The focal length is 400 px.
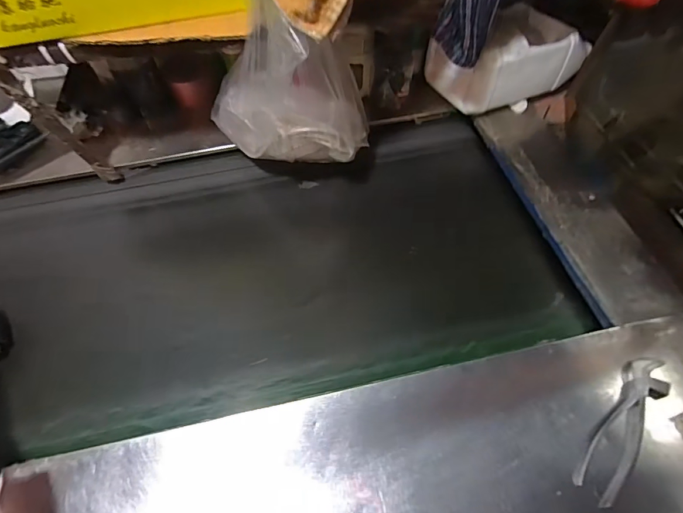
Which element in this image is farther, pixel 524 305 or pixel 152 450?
pixel 524 305

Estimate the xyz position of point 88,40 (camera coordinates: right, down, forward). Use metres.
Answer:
(-0.319, -0.273, 0.478)

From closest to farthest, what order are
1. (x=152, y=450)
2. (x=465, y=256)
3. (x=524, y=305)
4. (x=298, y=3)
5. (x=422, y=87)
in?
(x=298, y=3), (x=152, y=450), (x=524, y=305), (x=465, y=256), (x=422, y=87)

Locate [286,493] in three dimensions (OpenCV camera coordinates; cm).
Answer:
(-6.3, 26.9, 46.5)

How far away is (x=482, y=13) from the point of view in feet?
1.804

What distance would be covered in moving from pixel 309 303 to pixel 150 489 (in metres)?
0.313

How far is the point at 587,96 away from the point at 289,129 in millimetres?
628

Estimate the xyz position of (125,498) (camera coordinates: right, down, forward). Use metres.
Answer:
(-0.239, 0.265, 0.445)

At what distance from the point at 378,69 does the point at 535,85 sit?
0.309 metres

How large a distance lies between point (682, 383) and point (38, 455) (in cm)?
79.8

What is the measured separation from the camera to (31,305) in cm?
61.7

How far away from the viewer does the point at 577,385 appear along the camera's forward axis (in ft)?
1.692

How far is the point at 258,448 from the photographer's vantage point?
1.583 ft

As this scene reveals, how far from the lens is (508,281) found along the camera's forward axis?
0.668 metres

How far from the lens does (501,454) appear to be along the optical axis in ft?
1.587

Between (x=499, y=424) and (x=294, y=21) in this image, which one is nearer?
(x=294, y=21)

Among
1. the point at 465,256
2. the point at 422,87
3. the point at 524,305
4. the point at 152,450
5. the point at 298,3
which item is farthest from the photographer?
the point at 422,87

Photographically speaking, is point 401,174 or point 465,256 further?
point 401,174

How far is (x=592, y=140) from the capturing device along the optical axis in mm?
802

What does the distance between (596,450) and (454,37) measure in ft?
1.872

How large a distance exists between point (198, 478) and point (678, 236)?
869 millimetres

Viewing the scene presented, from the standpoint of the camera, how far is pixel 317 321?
24.33 inches

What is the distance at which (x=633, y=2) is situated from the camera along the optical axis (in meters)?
0.601
